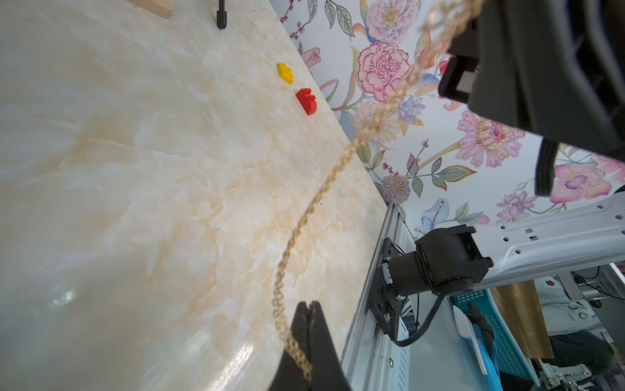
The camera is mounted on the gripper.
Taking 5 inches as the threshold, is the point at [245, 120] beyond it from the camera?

Yep

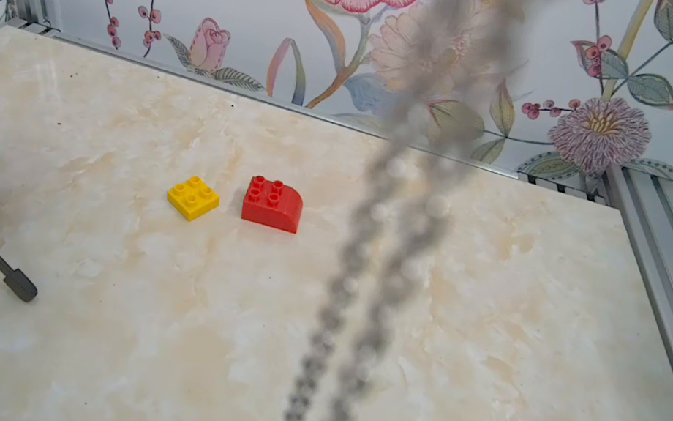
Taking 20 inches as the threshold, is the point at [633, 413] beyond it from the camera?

Nope

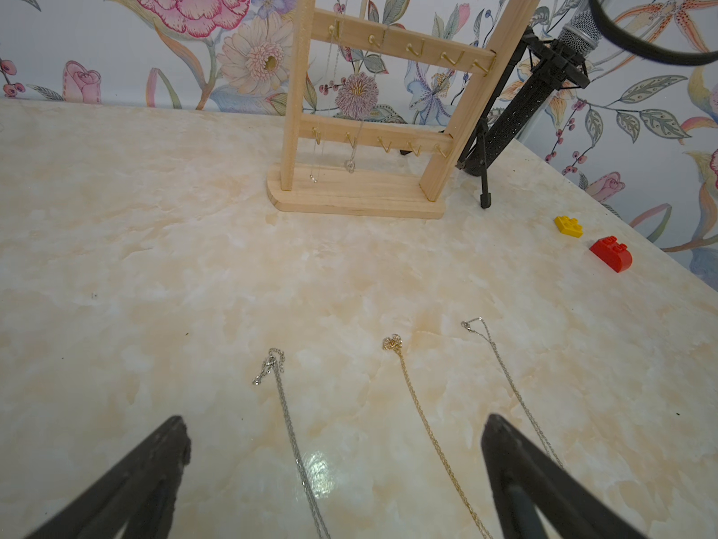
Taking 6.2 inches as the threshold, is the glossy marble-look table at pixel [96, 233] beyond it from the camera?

Yep

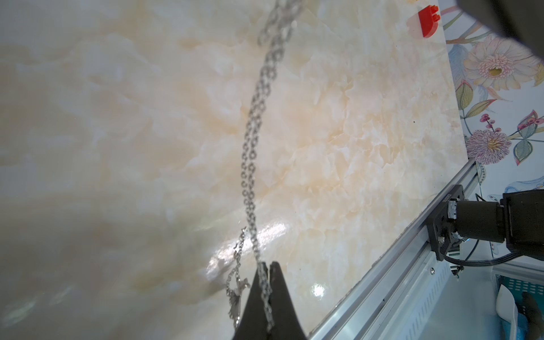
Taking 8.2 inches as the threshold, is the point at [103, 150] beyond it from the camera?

Nope

